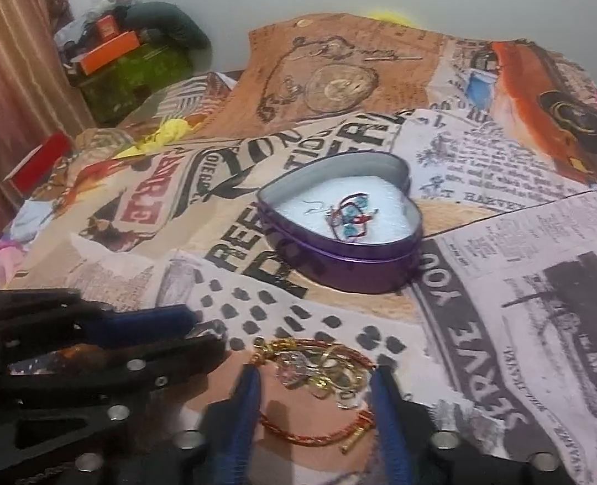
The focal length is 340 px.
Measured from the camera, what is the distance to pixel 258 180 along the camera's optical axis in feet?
0.891

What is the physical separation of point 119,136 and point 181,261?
90.0 centimetres

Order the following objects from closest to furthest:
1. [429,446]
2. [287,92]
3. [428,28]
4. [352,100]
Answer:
[429,446] → [352,100] → [287,92] → [428,28]

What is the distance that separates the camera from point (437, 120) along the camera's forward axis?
0.362m

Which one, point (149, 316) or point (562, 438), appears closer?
point (562, 438)

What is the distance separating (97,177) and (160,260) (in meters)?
0.240

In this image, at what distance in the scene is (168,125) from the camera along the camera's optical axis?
2.105 ft

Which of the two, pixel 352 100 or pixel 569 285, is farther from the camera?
pixel 352 100

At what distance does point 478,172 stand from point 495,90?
0.374m

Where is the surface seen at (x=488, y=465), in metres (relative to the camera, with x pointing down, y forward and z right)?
(0.051, 0.058, 0.045)

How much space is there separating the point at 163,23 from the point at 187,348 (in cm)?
167.0

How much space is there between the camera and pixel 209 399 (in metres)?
0.134

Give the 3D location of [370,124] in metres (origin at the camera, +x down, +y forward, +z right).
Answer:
(-0.108, 0.291, 0.063)

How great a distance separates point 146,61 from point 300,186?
1.554 metres

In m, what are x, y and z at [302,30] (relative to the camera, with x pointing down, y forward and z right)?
(-0.420, 0.580, 0.004)

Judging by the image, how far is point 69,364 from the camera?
0.156 metres

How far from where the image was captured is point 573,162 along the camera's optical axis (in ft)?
1.250

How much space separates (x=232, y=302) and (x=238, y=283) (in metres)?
0.015

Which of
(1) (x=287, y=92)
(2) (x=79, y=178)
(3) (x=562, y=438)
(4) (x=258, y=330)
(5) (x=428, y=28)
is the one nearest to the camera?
(3) (x=562, y=438)

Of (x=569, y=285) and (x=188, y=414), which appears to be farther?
(x=569, y=285)

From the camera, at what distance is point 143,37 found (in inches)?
49.16

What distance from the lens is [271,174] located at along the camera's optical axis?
274 mm

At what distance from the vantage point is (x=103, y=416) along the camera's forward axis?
0.085 meters
